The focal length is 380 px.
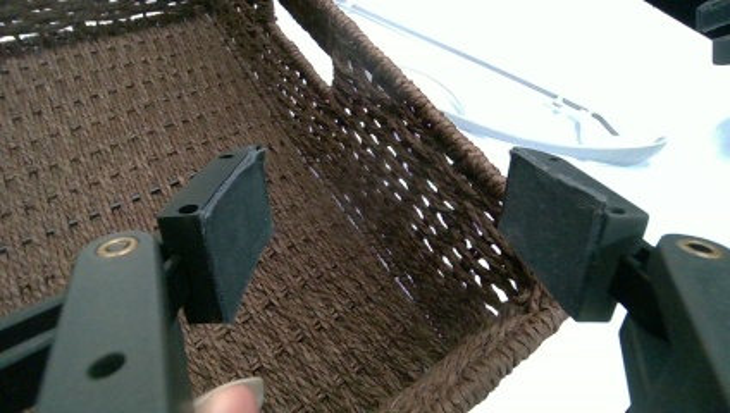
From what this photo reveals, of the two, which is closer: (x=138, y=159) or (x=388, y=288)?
(x=388, y=288)

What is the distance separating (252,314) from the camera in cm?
20.7

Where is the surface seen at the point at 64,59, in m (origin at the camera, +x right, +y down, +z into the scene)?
(-0.234, -0.115, 0.289)

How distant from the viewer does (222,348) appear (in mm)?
195

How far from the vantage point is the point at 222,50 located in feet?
1.05

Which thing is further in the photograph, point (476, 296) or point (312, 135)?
point (312, 135)

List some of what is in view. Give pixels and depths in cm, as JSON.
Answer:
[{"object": "visible basket floor", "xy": [112, 147], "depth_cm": 25.3}]

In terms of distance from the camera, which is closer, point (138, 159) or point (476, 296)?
point (476, 296)

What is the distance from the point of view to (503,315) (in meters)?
0.15

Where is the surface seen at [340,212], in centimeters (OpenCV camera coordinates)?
(-1.7, 0.4, 25.1)

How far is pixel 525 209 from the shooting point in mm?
103

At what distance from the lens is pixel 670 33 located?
0.47 metres

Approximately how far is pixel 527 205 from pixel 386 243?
0.431ft

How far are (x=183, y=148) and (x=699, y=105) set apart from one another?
0.50 metres

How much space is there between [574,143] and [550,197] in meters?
0.27

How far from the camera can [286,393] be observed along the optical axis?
0.19 m

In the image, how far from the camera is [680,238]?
0.238ft

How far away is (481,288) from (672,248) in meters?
0.10
